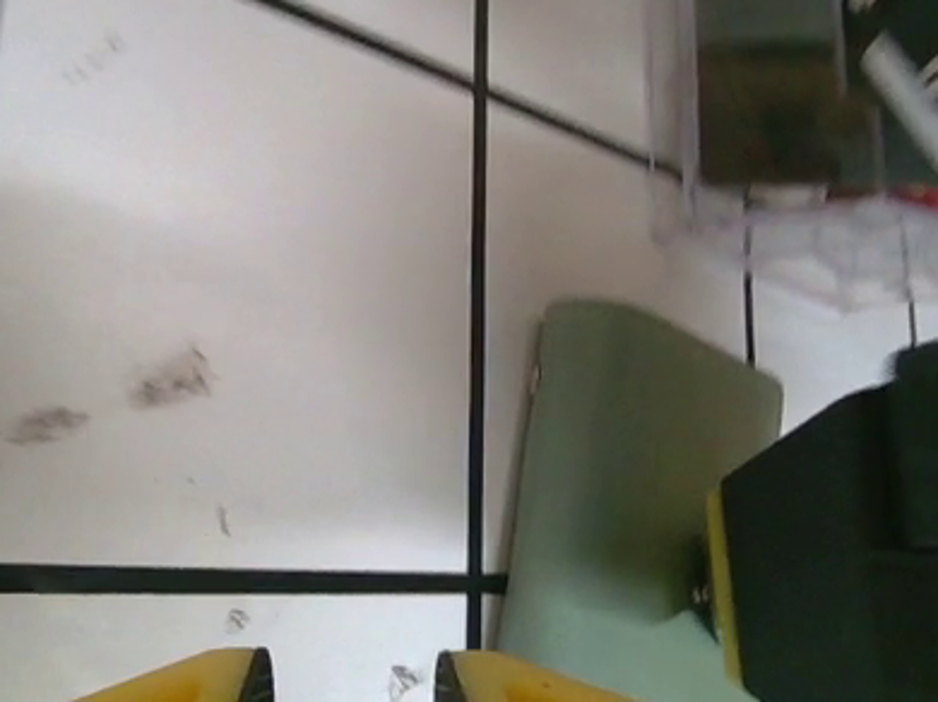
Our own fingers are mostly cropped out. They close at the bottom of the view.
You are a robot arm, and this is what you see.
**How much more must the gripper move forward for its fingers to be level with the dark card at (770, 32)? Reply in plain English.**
6.6 in ahead.

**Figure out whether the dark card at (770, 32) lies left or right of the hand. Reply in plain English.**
Right!

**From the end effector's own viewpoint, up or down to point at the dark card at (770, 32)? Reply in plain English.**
The answer is up.

